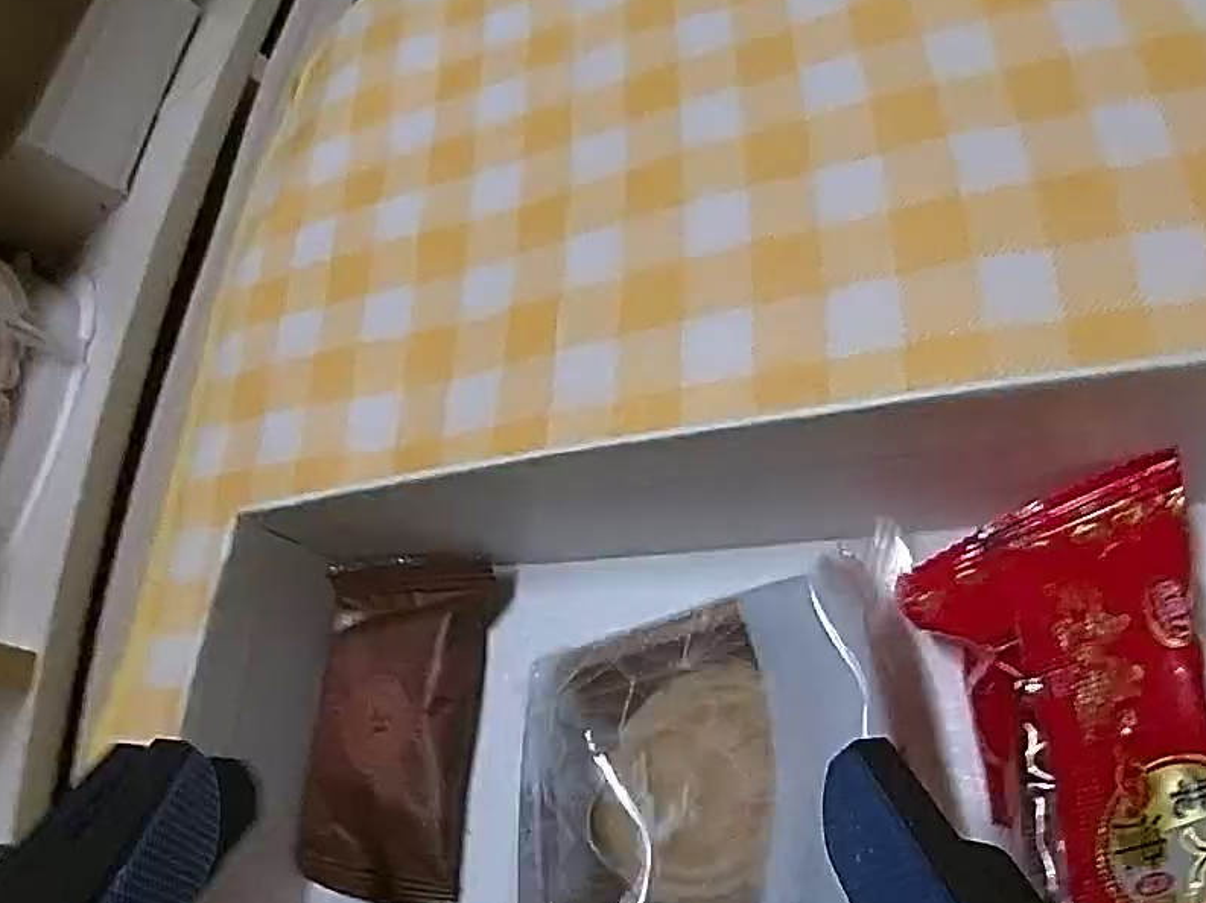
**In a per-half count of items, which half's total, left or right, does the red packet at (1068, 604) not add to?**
Left

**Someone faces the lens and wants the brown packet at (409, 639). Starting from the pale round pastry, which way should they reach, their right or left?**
Right

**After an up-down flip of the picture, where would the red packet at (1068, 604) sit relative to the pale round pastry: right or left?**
Right

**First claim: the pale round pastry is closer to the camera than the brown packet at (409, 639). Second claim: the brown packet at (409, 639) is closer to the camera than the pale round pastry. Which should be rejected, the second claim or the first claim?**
The second claim

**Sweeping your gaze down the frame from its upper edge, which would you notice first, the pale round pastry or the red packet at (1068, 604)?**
The red packet

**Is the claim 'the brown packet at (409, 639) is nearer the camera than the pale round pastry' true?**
No

